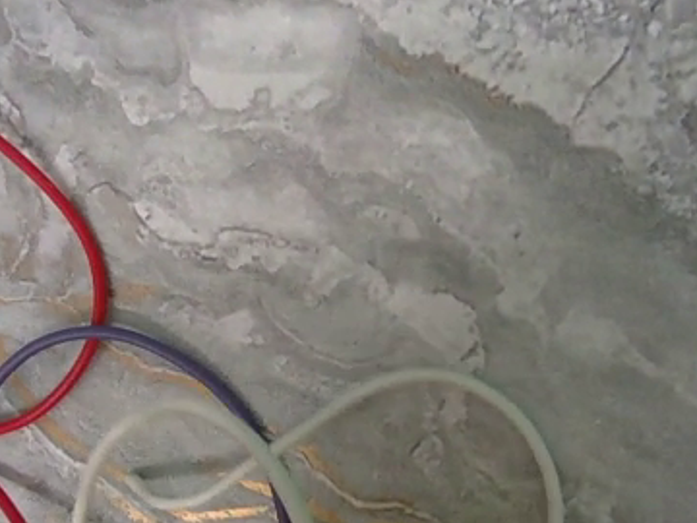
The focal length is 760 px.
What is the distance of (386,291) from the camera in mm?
101

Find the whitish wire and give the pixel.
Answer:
(467, 388)

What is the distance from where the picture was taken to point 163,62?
109 millimetres

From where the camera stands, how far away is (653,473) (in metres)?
0.092

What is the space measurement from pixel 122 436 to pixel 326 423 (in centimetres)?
3.2

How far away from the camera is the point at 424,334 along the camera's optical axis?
0.326 ft

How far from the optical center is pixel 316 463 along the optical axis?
0.103 meters

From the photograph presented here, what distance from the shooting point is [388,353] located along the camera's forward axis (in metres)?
0.101

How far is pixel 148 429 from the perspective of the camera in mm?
110

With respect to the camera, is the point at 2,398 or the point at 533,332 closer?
the point at 533,332

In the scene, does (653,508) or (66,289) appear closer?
(653,508)

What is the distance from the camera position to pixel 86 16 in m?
0.112

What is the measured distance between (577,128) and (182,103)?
0.177ft

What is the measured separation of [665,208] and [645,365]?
1.9cm

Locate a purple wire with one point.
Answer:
[122,334]

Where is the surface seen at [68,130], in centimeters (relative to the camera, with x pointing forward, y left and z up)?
(11.3, 4.2, 2.0)

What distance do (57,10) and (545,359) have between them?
0.087m

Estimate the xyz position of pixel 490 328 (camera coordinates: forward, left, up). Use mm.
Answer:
(97, -18, -9)
